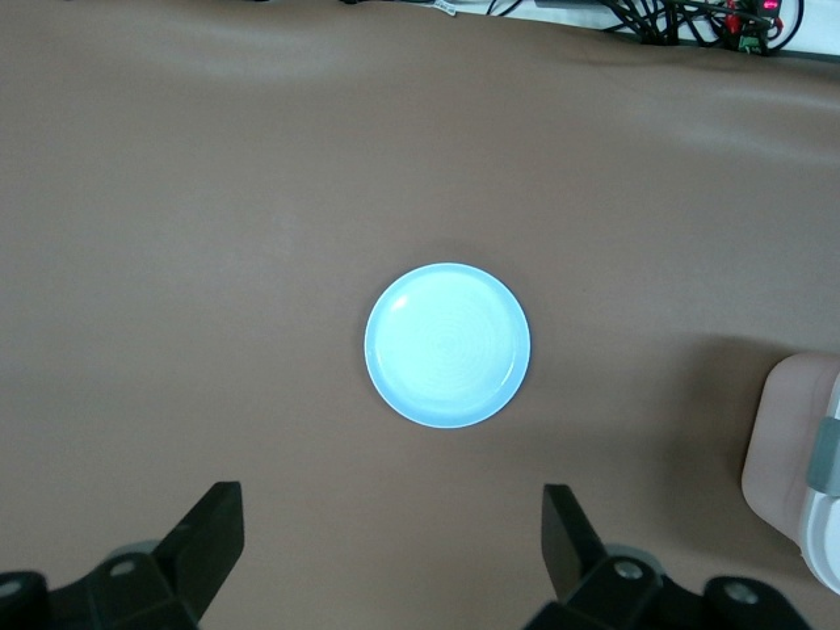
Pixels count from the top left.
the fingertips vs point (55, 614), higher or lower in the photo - higher
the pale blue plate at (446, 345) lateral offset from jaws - 3.5cm right
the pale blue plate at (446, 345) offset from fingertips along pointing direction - 42.2cm
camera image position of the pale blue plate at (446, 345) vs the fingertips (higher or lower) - higher
